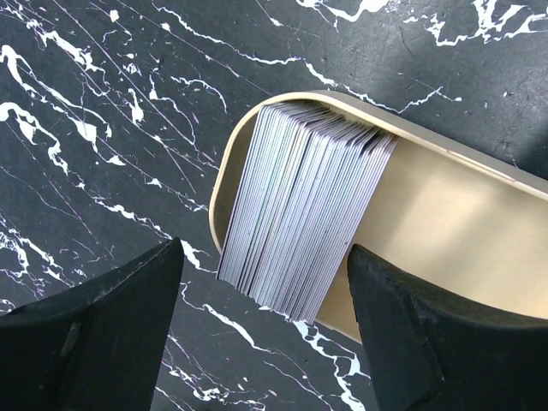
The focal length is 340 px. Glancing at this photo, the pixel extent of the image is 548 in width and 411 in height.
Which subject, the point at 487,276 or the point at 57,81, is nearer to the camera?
the point at 487,276

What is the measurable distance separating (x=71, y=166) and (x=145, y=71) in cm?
10.5

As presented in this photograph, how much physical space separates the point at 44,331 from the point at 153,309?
0.057m

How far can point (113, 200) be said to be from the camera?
0.251m

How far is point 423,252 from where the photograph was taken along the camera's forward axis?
0.583 feet

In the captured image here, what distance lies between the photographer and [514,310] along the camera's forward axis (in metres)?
0.172

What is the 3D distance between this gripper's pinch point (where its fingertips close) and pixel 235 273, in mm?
19

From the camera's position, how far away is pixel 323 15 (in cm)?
15.8

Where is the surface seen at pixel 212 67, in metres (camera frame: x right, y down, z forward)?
(-0.031, -0.078, 0.186)

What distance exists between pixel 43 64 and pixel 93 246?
14.0 cm

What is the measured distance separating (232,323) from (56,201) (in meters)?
0.175

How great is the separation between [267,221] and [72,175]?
194 millimetres

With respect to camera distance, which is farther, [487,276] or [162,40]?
[162,40]

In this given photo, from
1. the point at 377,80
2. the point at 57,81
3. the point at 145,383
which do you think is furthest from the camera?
the point at 57,81

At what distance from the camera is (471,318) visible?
7.0 centimetres

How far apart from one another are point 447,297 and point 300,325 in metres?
0.158

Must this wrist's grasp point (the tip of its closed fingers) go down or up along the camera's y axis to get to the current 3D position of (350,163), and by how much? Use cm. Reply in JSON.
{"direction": "up", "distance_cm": 3.5}

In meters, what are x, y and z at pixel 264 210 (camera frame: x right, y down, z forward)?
(-0.002, 0.001, 0.137)

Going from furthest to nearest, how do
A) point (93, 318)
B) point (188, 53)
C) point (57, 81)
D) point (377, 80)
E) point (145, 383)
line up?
point (57, 81)
point (188, 53)
point (377, 80)
point (145, 383)
point (93, 318)

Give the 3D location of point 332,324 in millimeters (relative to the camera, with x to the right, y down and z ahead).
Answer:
(32, 57, 164)

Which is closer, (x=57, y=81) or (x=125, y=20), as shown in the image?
(x=125, y=20)

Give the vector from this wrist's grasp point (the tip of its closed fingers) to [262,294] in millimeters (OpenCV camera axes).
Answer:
(-1, 21, 5)

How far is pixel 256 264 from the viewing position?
14.9 centimetres

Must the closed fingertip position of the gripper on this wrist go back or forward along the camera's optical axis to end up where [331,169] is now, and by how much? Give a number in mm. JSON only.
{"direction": "back", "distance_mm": 27}

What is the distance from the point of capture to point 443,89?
0.151 m

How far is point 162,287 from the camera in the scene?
0.125m

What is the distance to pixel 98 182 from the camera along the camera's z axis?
0.821ft
